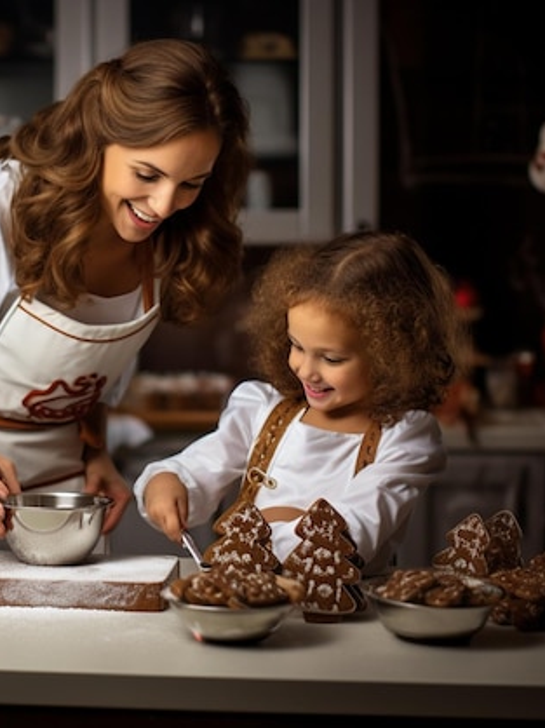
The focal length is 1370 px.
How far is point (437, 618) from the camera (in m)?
1.338
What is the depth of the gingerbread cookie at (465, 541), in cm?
155.3
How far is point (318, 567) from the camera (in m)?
1.458
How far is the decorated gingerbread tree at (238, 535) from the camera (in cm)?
150.7
